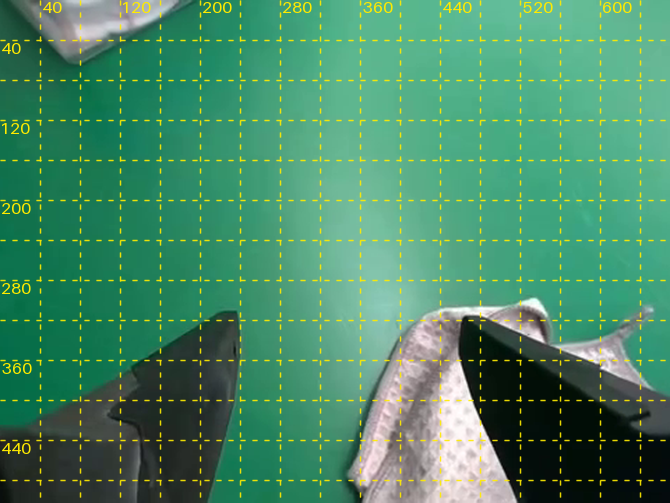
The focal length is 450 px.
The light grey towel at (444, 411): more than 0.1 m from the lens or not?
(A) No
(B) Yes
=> B
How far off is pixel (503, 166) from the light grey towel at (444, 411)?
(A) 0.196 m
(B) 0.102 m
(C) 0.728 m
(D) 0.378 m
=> A
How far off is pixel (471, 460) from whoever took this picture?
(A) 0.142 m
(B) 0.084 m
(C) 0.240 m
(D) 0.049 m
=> C
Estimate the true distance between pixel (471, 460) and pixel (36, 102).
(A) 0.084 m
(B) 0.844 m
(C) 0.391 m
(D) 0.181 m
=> C
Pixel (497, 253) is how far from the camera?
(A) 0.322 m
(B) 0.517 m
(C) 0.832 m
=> A
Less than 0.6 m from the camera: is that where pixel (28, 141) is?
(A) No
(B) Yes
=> B
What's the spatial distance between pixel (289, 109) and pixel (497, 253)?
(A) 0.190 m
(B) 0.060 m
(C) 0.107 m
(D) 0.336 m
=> A
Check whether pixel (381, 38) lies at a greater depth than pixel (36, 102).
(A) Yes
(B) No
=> A
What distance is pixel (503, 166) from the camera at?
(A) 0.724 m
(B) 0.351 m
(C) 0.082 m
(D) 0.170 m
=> B
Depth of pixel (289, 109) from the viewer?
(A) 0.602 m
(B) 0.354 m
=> B
